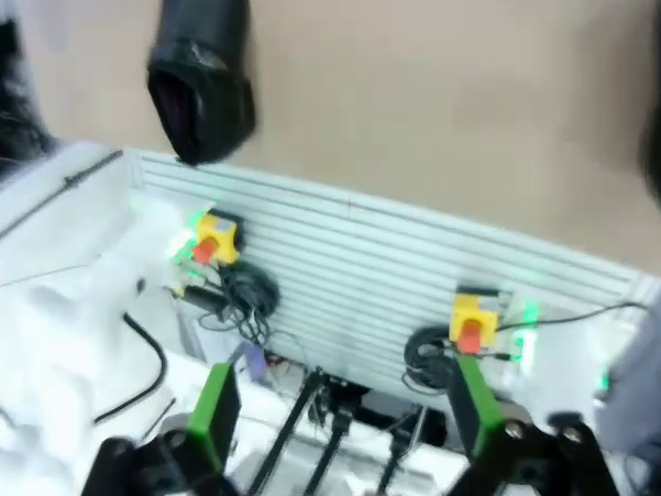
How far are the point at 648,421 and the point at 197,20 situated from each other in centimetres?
256.7

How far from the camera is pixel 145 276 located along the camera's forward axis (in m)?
0.727

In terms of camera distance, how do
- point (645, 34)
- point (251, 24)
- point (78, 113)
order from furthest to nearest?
point (78, 113) → point (251, 24) → point (645, 34)

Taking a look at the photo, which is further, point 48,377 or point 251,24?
point 48,377

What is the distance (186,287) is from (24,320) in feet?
1.425

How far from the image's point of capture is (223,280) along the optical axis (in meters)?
0.847

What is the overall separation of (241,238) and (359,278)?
0.824ft

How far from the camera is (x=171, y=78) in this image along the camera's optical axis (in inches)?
14.09

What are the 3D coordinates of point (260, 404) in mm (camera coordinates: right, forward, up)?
(-194, 1026, -426)

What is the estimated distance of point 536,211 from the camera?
1.242 feet

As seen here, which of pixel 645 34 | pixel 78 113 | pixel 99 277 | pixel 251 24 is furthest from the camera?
pixel 99 277

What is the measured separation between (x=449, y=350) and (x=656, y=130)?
55.9cm

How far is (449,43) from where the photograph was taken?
314 millimetres

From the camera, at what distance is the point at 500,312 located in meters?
0.627

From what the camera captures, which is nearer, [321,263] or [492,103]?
[492,103]

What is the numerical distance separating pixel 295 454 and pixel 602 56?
3.709 feet

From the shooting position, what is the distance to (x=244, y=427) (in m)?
1.158

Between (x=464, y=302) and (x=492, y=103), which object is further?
(x=464, y=302)

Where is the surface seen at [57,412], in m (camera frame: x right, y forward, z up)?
(-0.518, 0.584, -0.308)

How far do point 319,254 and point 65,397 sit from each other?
55.1 centimetres

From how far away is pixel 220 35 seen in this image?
34.3 cm

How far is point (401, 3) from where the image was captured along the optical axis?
30.7 centimetres

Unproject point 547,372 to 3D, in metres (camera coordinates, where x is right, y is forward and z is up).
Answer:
(0.325, 0.518, -0.186)
